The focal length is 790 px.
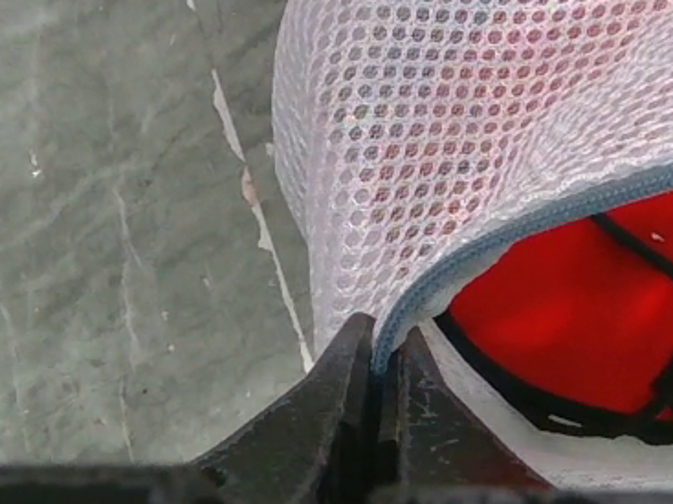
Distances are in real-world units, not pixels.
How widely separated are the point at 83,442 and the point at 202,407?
3.1cm

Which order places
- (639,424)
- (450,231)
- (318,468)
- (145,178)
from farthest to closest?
(145,178) > (639,424) > (450,231) > (318,468)

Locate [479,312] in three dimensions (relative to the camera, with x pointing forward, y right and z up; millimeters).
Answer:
(189, 35, -15)

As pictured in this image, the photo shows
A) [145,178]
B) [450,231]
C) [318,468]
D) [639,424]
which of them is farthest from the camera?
[145,178]

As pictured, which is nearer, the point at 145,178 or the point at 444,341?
the point at 444,341

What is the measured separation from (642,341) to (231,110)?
4.87 inches

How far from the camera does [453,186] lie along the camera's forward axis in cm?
14.6

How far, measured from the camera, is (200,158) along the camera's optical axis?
0.21m

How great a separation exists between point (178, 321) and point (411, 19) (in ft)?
0.35

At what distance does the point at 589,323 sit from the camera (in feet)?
0.64

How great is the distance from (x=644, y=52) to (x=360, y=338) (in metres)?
0.07

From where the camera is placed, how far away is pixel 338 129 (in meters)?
0.15

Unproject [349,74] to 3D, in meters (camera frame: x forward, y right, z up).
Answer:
(0.155, 0.003, 0.035)

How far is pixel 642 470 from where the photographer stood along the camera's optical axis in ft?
0.54

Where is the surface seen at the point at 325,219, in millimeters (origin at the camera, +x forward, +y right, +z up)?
(155, -2, 6)

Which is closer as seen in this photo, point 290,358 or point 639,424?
point 639,424

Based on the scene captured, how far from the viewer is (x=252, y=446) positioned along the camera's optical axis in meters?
0.09

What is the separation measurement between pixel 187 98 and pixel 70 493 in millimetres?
186

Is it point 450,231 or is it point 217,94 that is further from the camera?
point 217,94

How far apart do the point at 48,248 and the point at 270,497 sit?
6.02 inches

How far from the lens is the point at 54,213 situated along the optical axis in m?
0.21

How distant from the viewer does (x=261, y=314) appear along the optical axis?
22.0cm

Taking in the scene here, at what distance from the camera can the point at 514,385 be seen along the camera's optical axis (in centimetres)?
18.7
